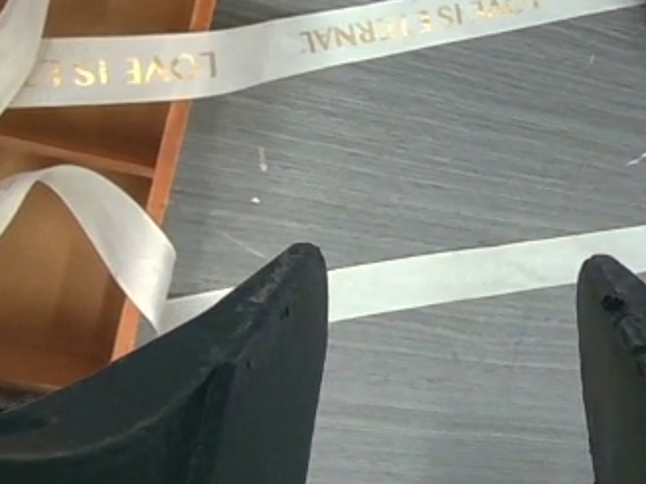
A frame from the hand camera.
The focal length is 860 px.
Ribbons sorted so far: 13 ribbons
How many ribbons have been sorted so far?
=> 13 ribbons have been sorted so far.
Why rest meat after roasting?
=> Resting helps the meat keep its juices when it is cut.
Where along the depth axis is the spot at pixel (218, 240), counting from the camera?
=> 0.38 m
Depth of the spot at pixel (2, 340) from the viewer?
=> 0.37 m
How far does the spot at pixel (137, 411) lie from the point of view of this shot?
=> 0.08 m
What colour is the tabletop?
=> Grey with streaks
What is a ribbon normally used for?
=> It is normally used for tying or decorating gifts and other items.
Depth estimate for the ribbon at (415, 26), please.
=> 0.37 m
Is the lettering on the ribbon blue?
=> No, it's gold.
